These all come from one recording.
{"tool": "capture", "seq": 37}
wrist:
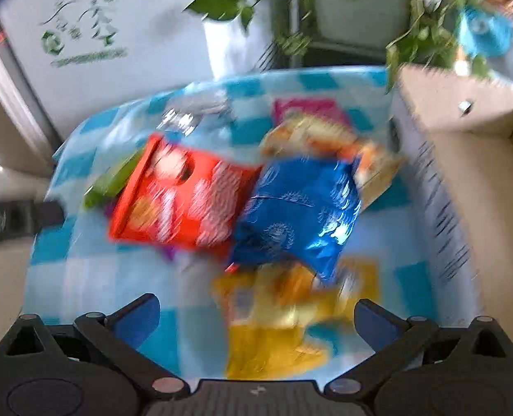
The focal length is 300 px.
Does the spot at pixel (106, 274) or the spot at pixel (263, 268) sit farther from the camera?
It would be the spot at pixel (106, 274).
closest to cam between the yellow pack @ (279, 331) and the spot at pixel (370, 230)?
That's the yellow pack @ (279, 331).
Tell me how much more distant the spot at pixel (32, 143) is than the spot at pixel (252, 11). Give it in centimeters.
I'd say 20.8 cm.
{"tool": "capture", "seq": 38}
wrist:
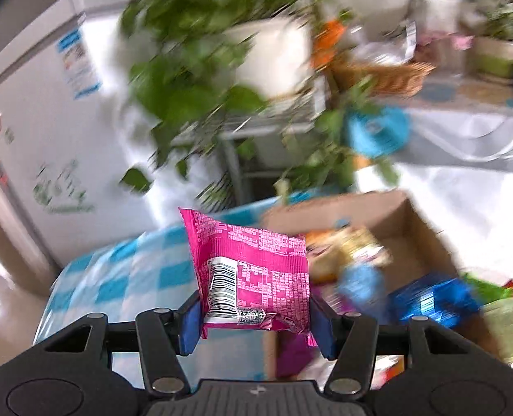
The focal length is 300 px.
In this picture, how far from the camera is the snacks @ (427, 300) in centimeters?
The snacks @ (427, 300) sits about 22.0 cm away.
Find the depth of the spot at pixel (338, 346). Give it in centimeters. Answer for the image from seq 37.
Roughly 19.1 cm.
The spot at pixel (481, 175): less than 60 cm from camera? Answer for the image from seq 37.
yes
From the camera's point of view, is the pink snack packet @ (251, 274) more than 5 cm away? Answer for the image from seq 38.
yes
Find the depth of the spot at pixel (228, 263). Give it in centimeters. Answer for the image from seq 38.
Roughly 13.3 cm.
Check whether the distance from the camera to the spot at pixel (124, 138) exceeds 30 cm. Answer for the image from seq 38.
yes
